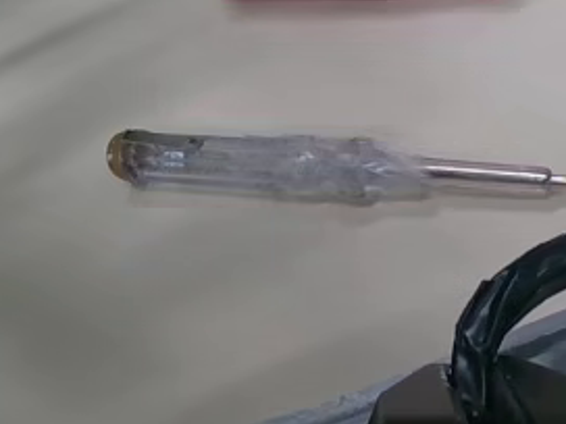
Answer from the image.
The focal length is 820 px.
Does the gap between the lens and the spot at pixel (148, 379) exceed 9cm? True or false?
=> True
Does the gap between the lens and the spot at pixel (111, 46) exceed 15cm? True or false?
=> True
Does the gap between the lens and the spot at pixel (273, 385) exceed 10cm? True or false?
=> True
